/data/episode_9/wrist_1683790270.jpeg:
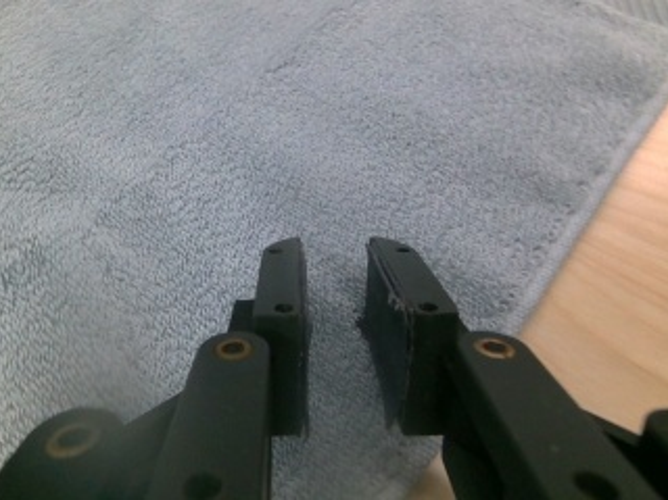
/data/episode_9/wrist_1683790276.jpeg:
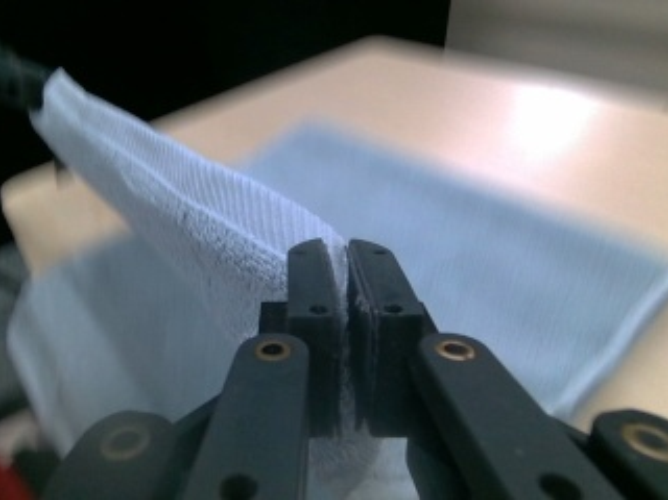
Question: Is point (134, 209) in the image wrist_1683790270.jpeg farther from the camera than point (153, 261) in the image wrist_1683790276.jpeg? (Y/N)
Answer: N

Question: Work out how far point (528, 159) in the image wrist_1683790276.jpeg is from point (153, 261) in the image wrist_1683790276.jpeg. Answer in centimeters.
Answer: 36.0

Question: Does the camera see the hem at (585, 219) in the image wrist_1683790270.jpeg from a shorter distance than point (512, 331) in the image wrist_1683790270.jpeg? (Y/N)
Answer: N

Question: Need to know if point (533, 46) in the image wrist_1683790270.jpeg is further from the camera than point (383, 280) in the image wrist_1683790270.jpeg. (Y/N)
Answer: Y

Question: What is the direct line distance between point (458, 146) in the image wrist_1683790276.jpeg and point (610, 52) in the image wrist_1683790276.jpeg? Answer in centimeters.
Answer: 128.4

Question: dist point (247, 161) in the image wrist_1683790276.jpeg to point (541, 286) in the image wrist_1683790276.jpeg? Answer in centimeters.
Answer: 31.8

